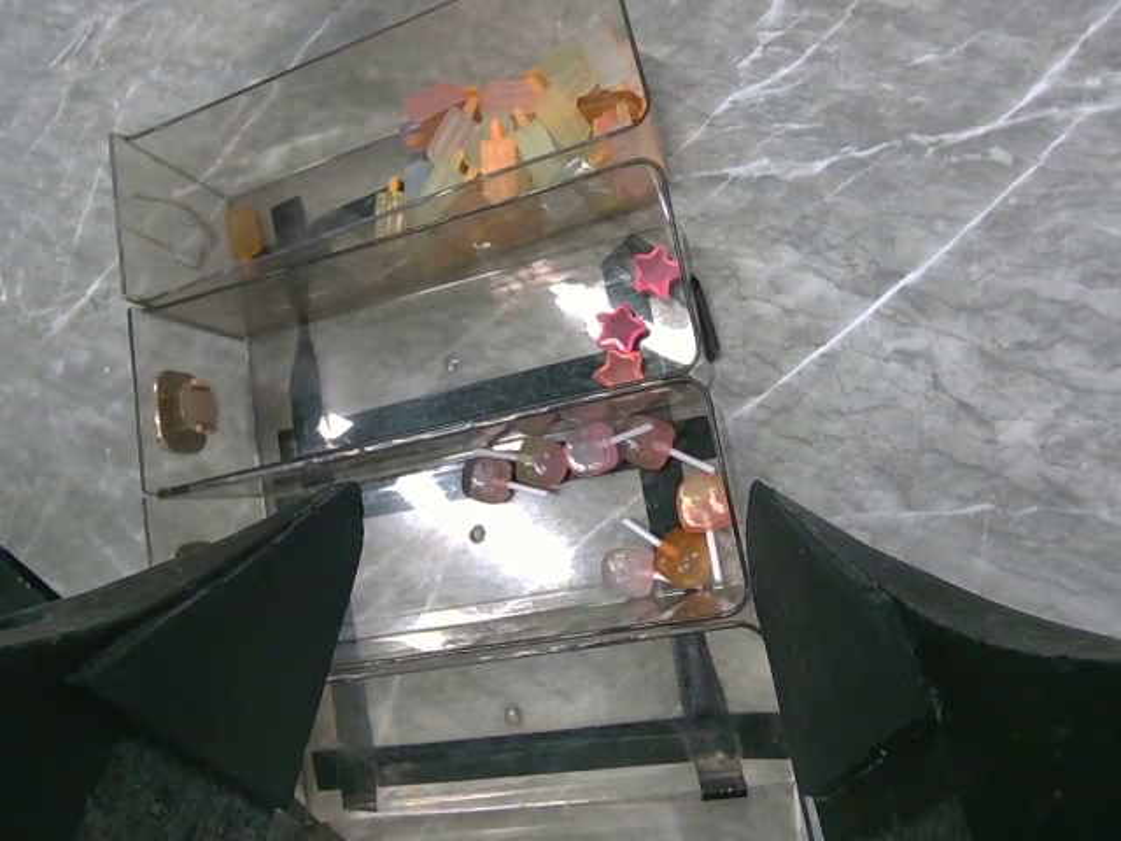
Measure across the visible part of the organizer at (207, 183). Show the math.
Real size ~ 23.1 cm
Edges: (116, 208), (636, 57)
Size in pixels = sqrt((636 - 116)**2 + (208 - 57)**2) = 541 px
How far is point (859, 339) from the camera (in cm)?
27.0
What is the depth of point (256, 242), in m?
0.349
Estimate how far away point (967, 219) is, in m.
0.264
